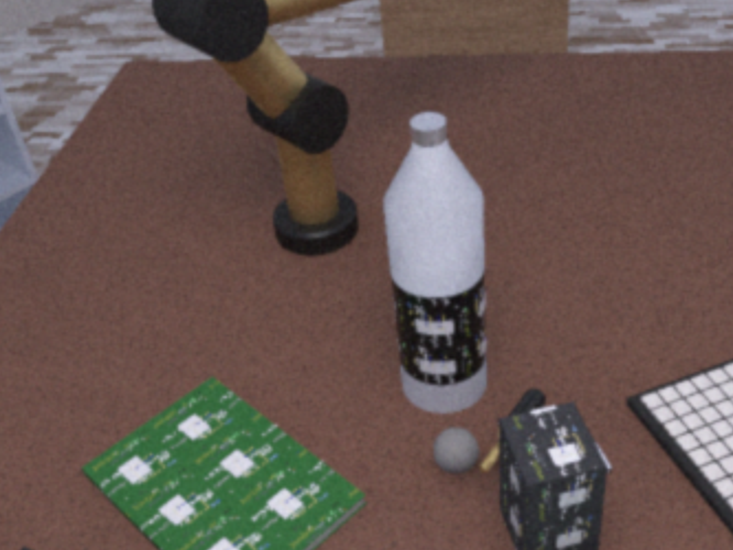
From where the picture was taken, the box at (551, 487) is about seventy-one centimetres away.
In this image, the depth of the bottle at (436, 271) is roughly eighty-one centimetres.
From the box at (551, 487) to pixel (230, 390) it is thirty-nine centimetres.
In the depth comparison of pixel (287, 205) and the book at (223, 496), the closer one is the book at (223, 496).
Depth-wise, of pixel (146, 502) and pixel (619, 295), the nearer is pixel (146, 502).
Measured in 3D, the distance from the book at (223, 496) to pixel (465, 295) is twenty-nine centimetres.
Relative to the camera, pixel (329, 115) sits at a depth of one hundred five centimetres.
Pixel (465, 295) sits eighty-four centimetres from the camera.
